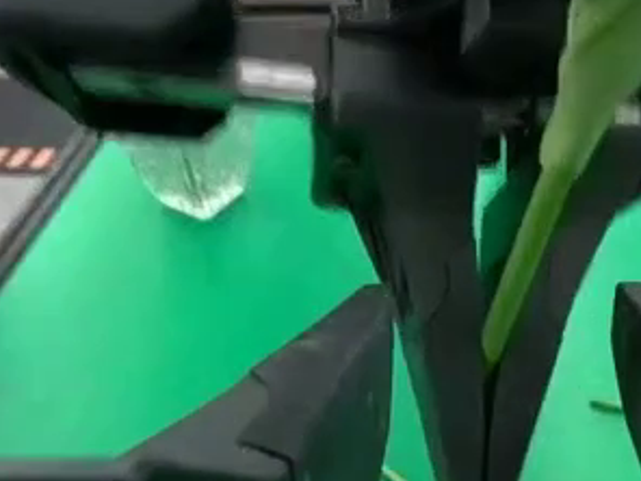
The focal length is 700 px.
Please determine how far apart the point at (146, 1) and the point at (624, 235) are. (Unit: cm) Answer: 37.3 centimetres
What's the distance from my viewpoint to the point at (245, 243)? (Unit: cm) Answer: 45.7 centimetres
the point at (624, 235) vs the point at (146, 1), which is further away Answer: the point at (624, 235)
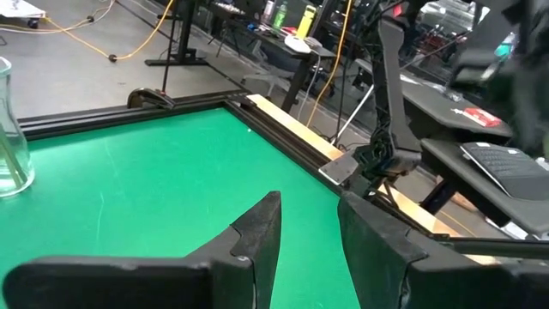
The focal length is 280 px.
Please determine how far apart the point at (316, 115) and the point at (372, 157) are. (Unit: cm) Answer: 280.9 centimetres
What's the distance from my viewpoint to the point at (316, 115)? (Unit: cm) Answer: 324.6 centimetres
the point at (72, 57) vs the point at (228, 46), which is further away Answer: the point at (228, 46)
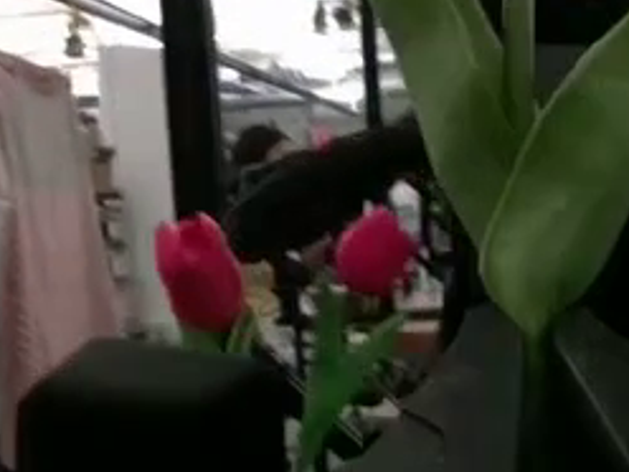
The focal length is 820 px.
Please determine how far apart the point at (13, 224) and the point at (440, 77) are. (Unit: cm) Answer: 268.1 centimetres
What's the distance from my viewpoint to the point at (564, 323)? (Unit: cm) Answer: 9.6 centimetres
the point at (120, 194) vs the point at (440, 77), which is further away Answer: the point at (120, 194)
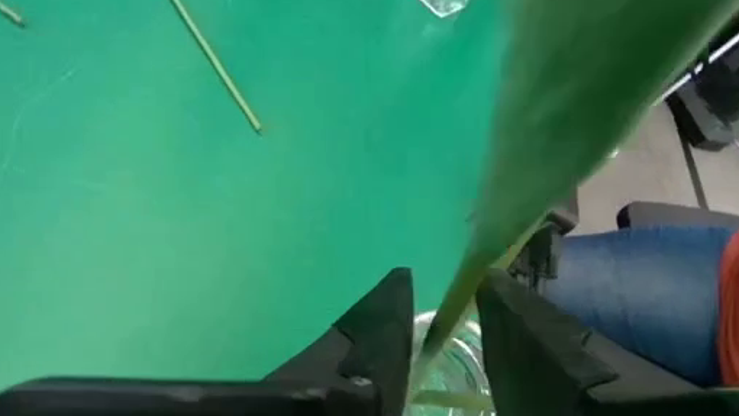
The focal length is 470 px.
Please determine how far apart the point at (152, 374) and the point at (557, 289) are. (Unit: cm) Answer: 65.5 centimetres
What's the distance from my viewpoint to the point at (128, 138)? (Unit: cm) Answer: 27.8 centimetres
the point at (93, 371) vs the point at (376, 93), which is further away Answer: the point at (376, 93)
